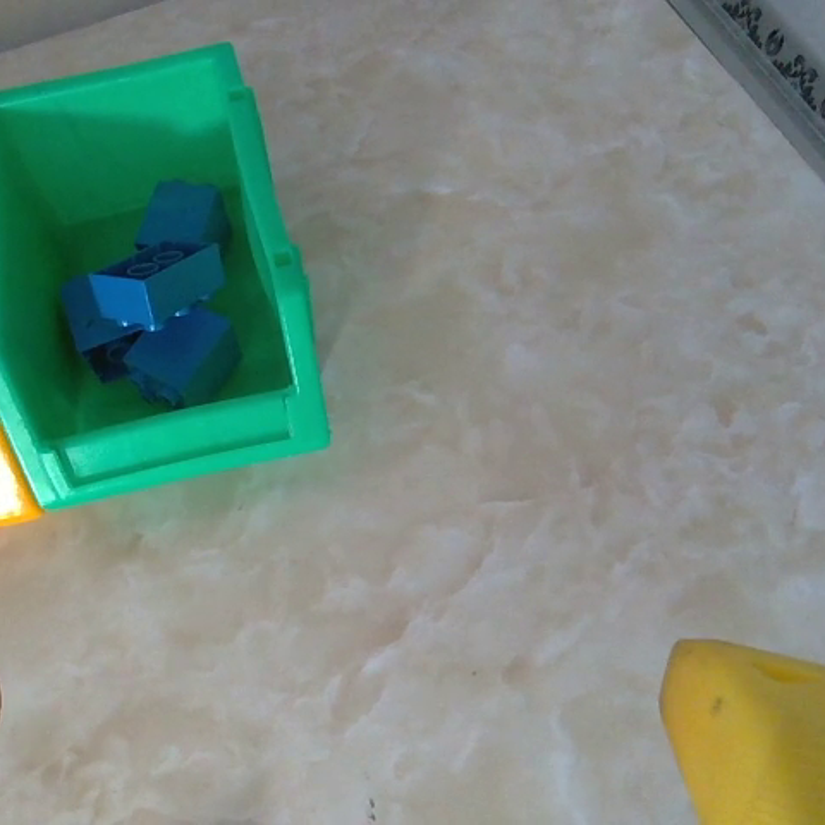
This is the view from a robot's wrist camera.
Would a small pan to the right move the bigger blue brick at pixel column 167, row 275 closer to the edge of the picture? Answer in JSON.
Answer:
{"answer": "yes"}
Does the left side of the frame lie nearer to the blue lego at pixel column 186, row 213 than the right side does? Answer in JSON.
Answer:
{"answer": "yes"}
